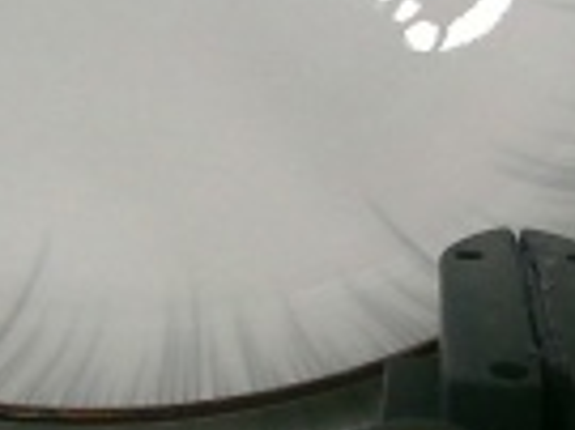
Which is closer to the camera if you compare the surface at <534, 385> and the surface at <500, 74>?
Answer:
The surface at <534, 385>
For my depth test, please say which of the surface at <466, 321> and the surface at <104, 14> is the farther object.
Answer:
The surface at <104, 14>
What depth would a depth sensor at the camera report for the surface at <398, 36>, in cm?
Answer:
17.3 centimeters
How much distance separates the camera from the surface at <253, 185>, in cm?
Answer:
16.2 centimeters
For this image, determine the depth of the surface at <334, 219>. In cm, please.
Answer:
15.6 centimeters
